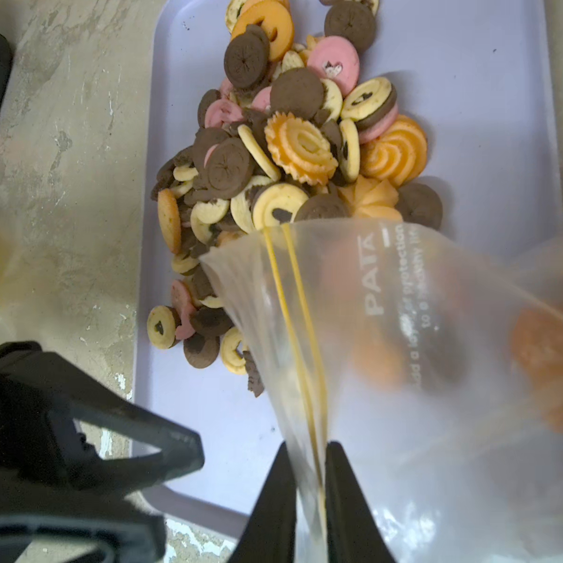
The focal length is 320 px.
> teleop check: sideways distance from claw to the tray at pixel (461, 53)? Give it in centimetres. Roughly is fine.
Right by 8 centimetres.
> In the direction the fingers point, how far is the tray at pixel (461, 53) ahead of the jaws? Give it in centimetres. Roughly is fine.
14 centimetres.
